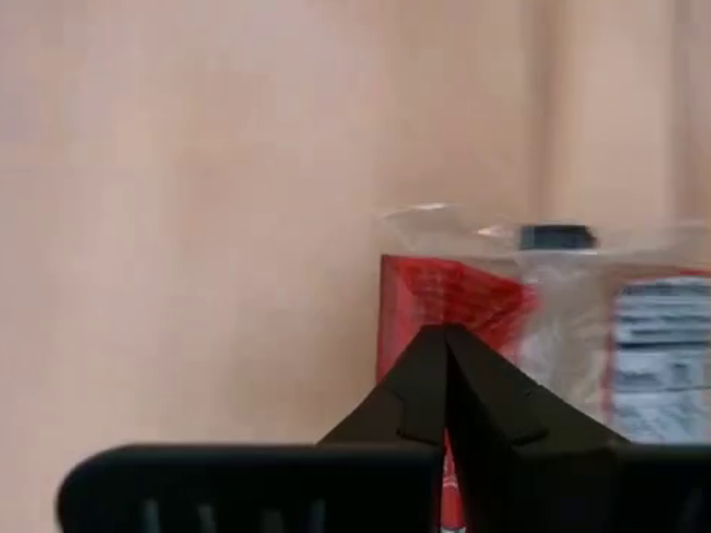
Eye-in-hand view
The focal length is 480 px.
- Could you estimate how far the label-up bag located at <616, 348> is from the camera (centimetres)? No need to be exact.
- 13 cm
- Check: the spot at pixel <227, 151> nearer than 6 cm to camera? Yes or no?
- no
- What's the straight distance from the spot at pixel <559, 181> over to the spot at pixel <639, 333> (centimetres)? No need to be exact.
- 5 cm
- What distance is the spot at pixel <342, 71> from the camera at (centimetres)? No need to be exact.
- 15 cm
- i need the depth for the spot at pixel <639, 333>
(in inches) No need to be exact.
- 5 in
